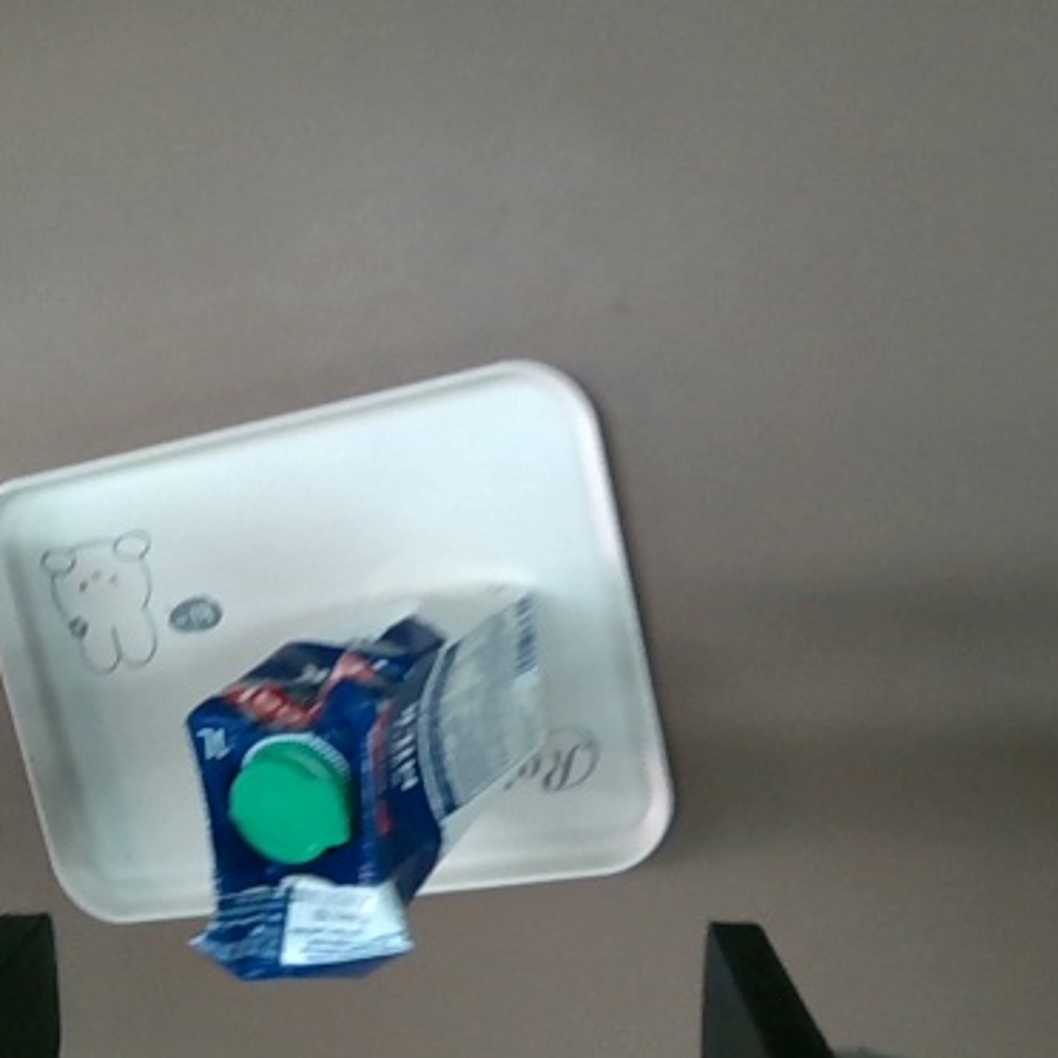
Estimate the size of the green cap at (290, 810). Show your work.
Actual span ≈ 3.7 cm
Endpoints: (290, 738), (290, 863)
Span in the image = 863 - 738 = 125 px
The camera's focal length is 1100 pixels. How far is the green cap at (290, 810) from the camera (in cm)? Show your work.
Distance from the camera = focal length * actual span / span in the image = 1100 * 3.7 / 125 = 32.6 cm
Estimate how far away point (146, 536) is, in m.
0.516
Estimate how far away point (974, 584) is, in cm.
42.7
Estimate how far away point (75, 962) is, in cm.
56.5
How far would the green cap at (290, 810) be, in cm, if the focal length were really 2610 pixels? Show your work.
Distance from the camera = focal length * actual span / span in the image = 2610 * 3.7 / 125 = 77.3 cm
